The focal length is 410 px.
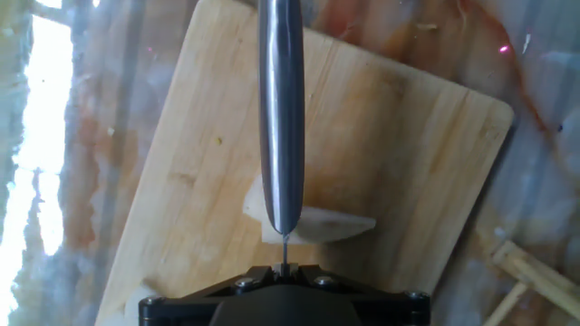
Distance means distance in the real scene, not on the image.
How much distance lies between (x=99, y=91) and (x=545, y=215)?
0.354 m

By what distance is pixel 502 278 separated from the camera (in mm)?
328

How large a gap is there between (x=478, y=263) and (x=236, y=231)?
0.192m

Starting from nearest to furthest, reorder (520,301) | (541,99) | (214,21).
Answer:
(214,21), (541,99), (520,301)

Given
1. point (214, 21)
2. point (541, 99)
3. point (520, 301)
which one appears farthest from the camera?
point (520, 301)

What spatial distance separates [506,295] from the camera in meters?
0.330

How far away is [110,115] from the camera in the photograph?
0.311 m

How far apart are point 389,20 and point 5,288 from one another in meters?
0.369

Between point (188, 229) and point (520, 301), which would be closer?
point (188, 229)

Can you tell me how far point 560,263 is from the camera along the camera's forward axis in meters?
0.325

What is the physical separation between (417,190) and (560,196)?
0.382ft

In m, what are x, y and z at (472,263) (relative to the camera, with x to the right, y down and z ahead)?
(0.143, 0.083, 0.326)

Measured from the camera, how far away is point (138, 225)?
0.306m

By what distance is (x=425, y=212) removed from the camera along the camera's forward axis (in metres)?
0.302

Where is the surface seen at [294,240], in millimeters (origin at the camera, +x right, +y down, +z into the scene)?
(1, 59, 297)

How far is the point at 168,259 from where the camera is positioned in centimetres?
30.9

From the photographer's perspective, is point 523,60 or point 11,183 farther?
point 11,183

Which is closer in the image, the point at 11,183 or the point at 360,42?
the point at 360,42

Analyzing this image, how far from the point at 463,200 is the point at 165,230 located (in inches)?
8.69

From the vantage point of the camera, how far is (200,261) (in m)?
0.309

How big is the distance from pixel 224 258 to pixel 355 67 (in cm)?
17.0

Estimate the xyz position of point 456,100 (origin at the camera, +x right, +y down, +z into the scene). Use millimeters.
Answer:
(115, -41, 289)

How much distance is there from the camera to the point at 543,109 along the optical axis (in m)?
0.305
